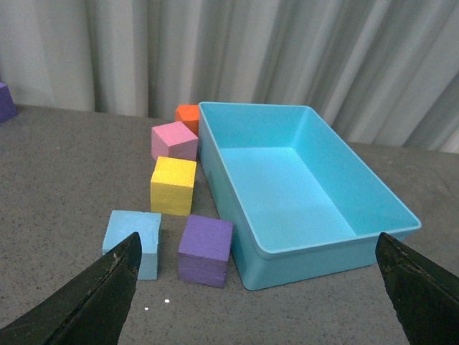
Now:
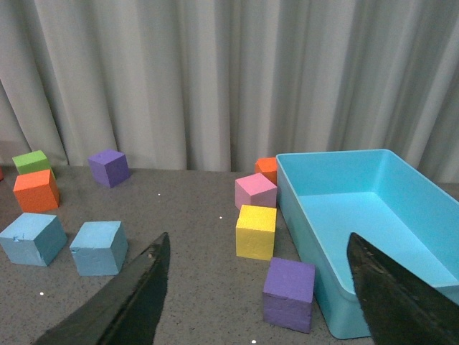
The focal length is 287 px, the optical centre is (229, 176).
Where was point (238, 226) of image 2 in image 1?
[153, 181]
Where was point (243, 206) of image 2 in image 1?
[160, 158]
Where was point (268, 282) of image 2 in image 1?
[184, 241]
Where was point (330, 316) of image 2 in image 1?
[245, 271]
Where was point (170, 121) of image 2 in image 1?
[71, 48]
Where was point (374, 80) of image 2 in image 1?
[303, 31]
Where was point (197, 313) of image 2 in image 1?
hidden
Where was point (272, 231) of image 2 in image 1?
[191, 186]
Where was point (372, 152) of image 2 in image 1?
[294, 108]
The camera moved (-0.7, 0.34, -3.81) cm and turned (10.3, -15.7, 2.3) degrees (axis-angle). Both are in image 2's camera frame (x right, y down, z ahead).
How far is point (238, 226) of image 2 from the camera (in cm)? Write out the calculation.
Same point in image 1: (153, 181)
Lens distortion: small
Corrected for the turn = (153, 181) rotated by (-10.3, 15.7, -2.3) degrees = (234, 234)
Parallax in y = 234 - 226 = 8 px, too small to triangulate
Depth by eye: about 43.0 cm
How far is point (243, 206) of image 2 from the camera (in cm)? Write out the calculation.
Same point in image 1: (160, 158)
Lens distortion: small
Corrected for the turn = (160, 158) rotated by (-10.3, 15.7, -2.3) degrees = (240, 211)
Parallax in y = 211 - 206 = 5 px, too small to triangulate
Depth by eye: about 47.2 cm
